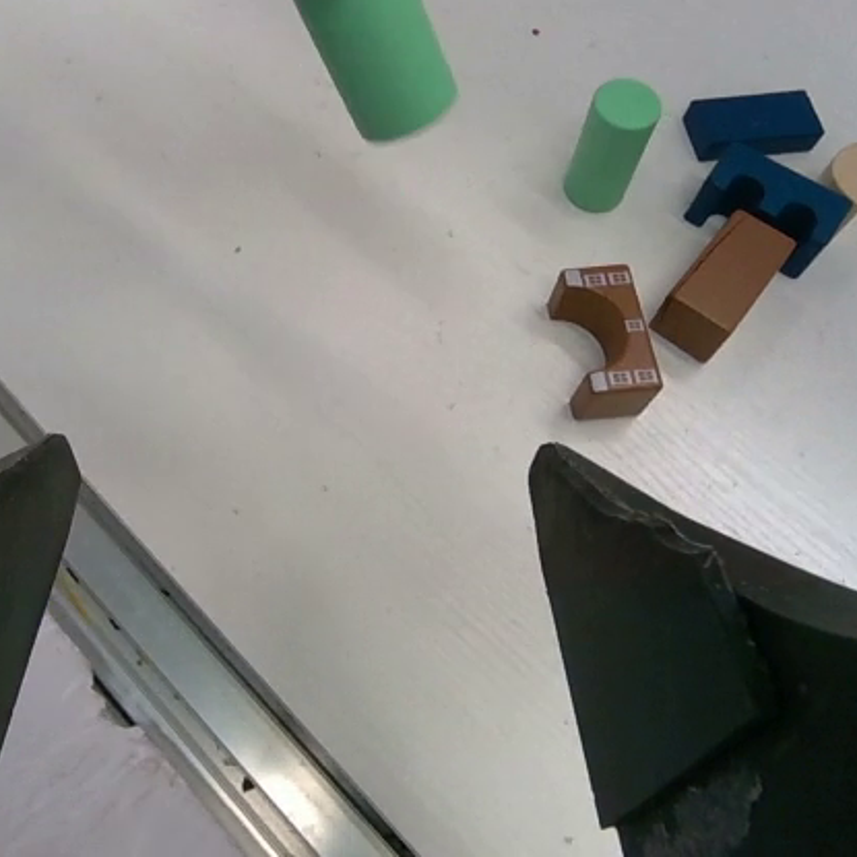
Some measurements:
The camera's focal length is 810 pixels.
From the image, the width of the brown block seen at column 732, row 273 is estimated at 2.8cm.
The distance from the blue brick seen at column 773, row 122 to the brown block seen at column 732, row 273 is 11.0cm.
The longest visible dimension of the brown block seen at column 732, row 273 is 6.4cm.
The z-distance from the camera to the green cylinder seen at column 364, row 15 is 19.2cm.
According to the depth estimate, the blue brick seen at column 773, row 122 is 39.8cm from the camera.
